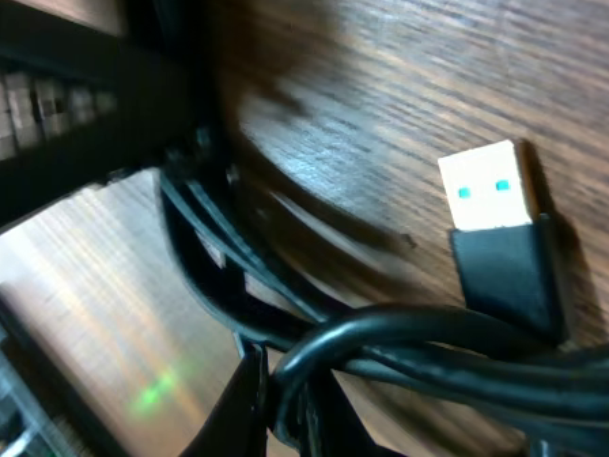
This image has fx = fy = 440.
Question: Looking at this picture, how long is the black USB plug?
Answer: roughly 1.2 in

